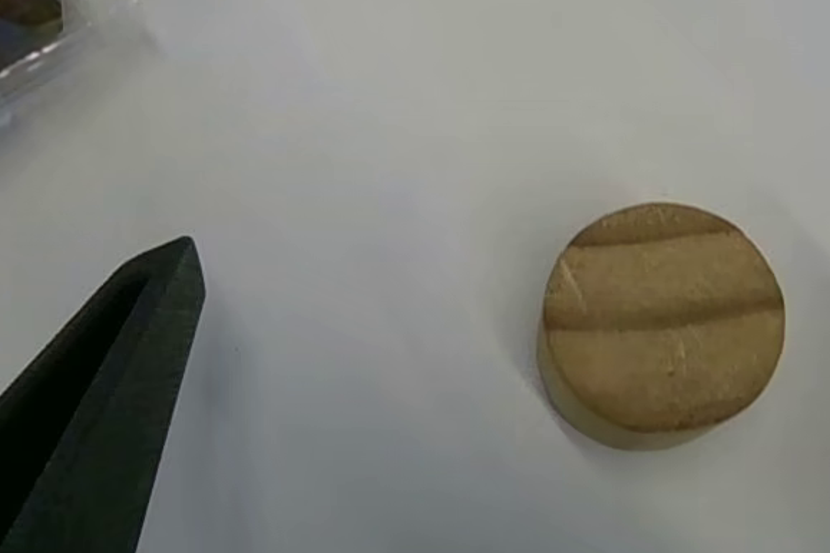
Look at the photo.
Could you tell me the width of the short tan wooden cylinder seen at [662, 321]?
=> Around 1.3 inches across.
